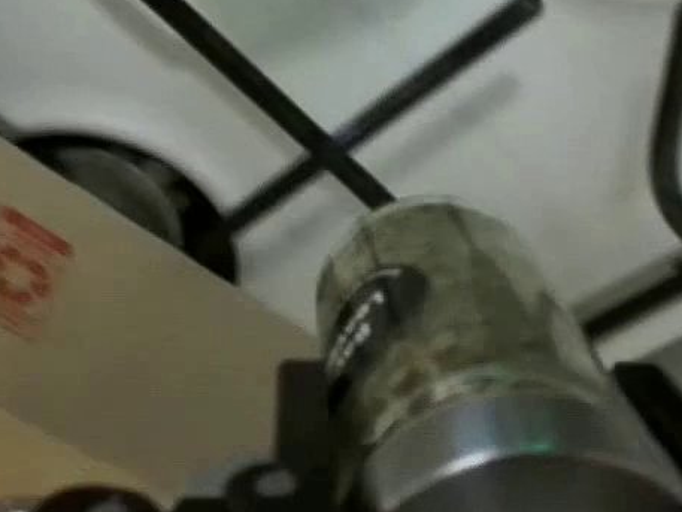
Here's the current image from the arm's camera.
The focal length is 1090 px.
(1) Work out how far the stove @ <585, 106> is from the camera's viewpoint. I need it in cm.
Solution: 31.7 cm
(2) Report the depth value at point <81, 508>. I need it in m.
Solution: 0.114 m
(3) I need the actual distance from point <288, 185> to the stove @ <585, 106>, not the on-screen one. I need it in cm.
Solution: 9.4 cm
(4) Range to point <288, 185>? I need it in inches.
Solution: 11.0 in
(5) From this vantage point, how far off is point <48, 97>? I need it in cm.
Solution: 32.4 cm
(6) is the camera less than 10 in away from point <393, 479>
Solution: yes
